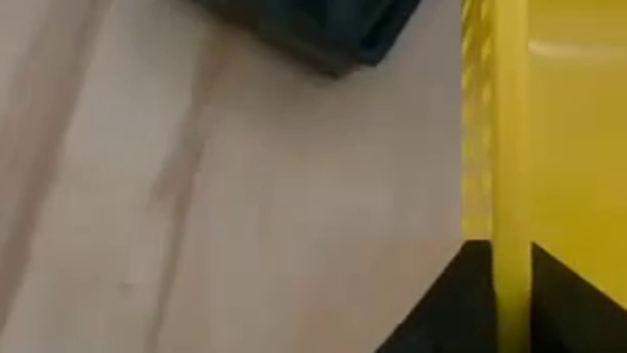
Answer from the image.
Prompt: Kindly provide the distance between the point at column 365, row 59 and the point at column 287, row 38. (Unit: cm) Reply in plain English.
Response: Just about 3.8 centimeters.

Prompt: From where this photo was taken, how far away is the point at column 240, row 230? (Unit: cm) Reply in plain English.
Response: Approximately 25.2 centimeters.

Prompt: Can you measure the point at column 240, row 230 to the point at column 299, row 270? (Unit: cm) Reply in plain English.
Response: It's about 2.5 centimeters.

Prompt: Compared with the point at column 365, row 59, is the point at column 139, row 82 closer to the camera?
Response: no

Prompt: What's the camera's distance to the point at column 287, row 38? (Unit: cm) Reply in plain English.
Response: Around 24.5 centimeters.

Prompt: The point at column 375, row 259 is how far from the camera? (Unit: cm) Reply in plain English.
Response: I'd estimate 25.3 centimeters.

